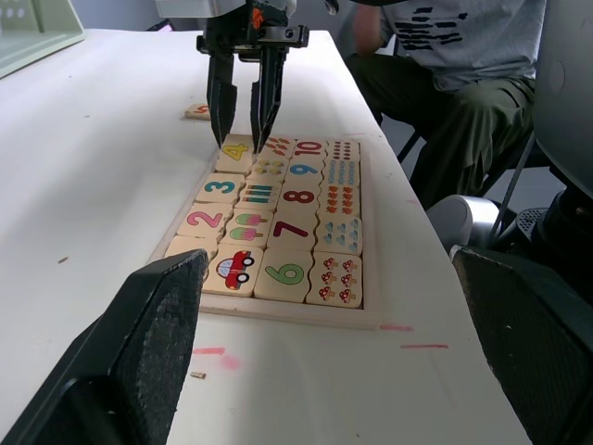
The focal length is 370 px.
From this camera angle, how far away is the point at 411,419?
14.3cm

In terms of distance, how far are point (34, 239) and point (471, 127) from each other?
34.12 inches

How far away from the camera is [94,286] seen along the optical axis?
0.194 m

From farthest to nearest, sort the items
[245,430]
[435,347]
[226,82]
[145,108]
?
[145,108]
[226,82]
[435,347]
[245,430]

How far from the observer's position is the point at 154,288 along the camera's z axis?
70 mm

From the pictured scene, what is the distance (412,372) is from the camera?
15.9 centimetres

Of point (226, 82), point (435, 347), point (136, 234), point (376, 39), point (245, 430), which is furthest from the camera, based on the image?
point (376, 39)

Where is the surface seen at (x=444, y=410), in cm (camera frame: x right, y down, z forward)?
(6.0, 7.5, 14.6)

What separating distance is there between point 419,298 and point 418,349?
0.104 feet

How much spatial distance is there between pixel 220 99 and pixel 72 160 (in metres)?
0.134

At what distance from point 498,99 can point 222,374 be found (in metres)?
0.928

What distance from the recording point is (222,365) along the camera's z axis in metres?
0.159

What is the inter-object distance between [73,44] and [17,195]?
478 millimetres

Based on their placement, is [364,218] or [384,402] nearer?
[384,402]

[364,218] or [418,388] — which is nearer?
[418,388]

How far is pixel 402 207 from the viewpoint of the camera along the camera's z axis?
10.15 inches

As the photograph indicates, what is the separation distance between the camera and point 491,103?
33.03 inches

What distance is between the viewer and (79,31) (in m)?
0.620

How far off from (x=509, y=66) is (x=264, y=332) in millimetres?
1061

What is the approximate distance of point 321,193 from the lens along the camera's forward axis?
0.260 metres

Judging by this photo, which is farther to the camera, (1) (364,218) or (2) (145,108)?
(2) (145,108)

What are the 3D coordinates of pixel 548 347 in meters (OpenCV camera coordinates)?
(0.046, 0.022, 0.065)

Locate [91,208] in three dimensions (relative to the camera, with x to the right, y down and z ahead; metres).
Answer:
(-0.141, -0.010, 0.250)
